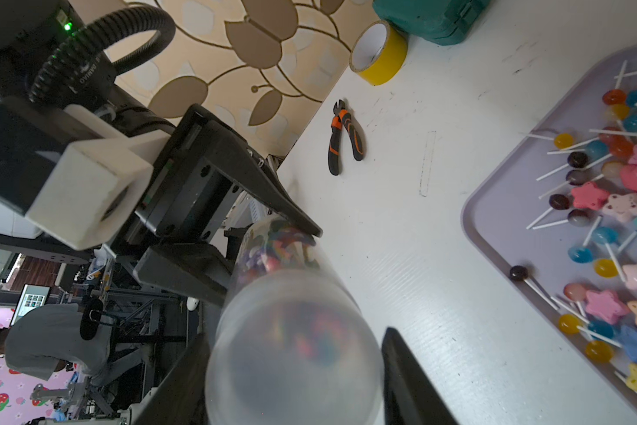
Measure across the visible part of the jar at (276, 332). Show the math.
Real size ≈ 5.1 cm
Edges: (215, 332), (372, 332)
Apparent size = 372 − 215 = 157 px
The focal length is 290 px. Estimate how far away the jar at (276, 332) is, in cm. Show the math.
Depth = focal length × real size ÷ apparent size = 290 × 5.1 ÷ 157 = 9.4 cm
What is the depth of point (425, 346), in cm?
33.7
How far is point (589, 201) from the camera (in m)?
0.25
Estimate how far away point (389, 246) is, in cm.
40.9
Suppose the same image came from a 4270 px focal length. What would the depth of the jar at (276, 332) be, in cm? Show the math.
Depth = focal length × real size ÷ apparent size = 4270 × 5.1 ÷ 157 = 138.7 cm
